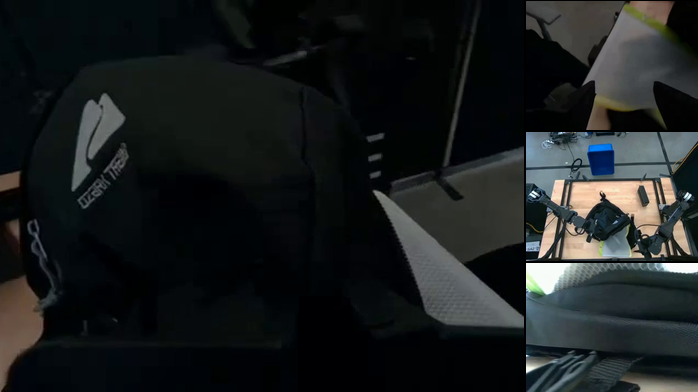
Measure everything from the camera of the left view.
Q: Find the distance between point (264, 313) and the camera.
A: 6.5 cm
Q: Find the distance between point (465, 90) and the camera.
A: 176.5 cm
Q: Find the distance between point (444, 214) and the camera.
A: 175.2 cm
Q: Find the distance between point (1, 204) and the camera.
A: 58.4 cm
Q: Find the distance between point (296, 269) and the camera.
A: 8.5 cm
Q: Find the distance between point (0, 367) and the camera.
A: 36.9 cm
